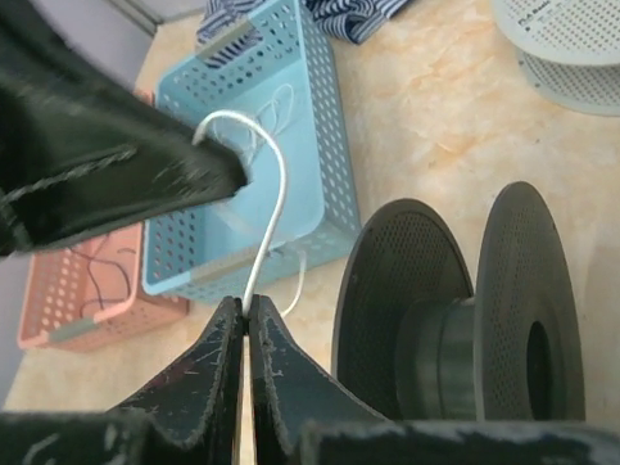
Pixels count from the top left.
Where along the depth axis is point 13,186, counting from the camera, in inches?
7.2 in

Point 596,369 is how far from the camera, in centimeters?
37.2 cm

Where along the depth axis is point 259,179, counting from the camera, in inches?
24.2 in

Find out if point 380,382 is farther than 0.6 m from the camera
no

